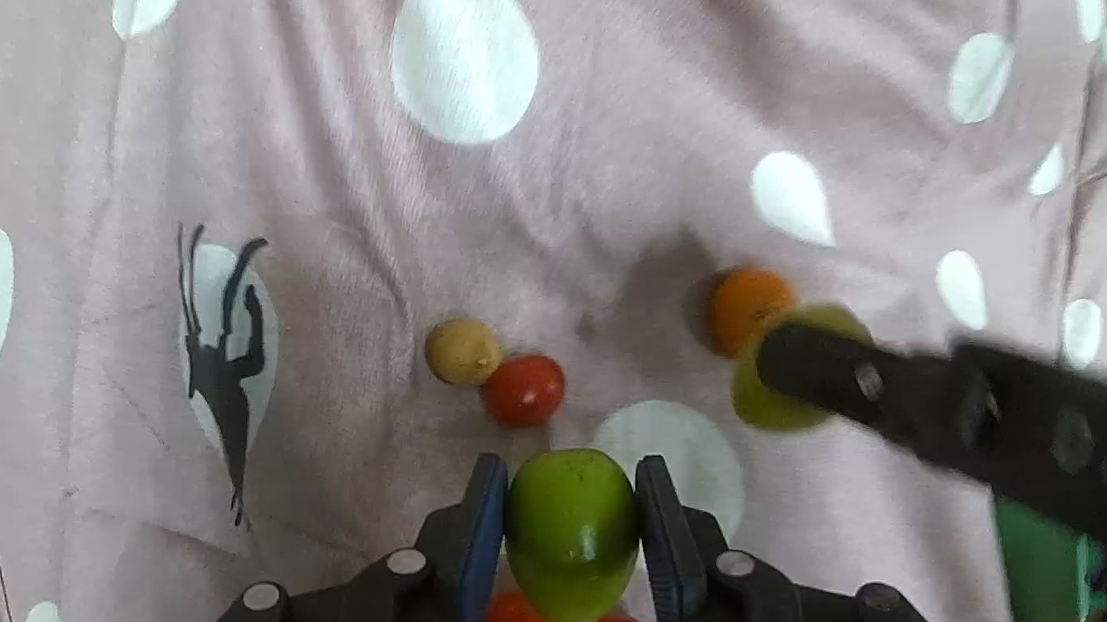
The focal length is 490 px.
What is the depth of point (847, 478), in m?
0.18
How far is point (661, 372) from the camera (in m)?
0.18
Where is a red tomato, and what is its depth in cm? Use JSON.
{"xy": [524, 392], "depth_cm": 15.0}
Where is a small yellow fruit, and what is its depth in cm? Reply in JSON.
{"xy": [461, 352], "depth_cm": 14.7}
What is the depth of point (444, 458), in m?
0.14
